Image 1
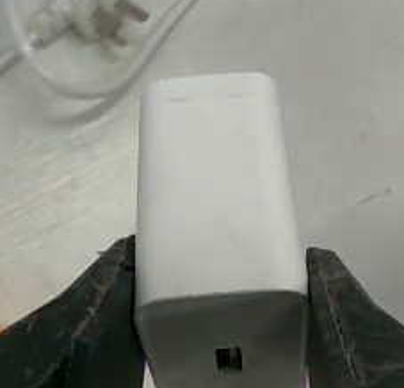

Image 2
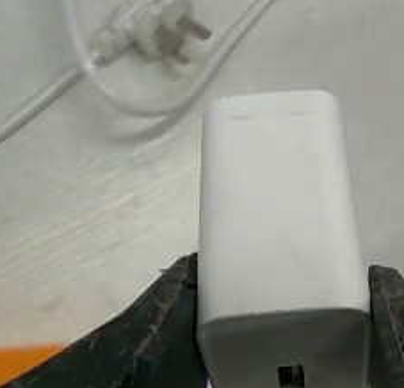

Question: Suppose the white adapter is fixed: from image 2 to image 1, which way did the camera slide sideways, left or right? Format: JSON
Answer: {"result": "right"}

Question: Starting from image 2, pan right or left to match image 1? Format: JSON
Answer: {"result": "right"}

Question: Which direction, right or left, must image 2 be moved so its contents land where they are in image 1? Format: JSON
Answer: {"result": "left"}

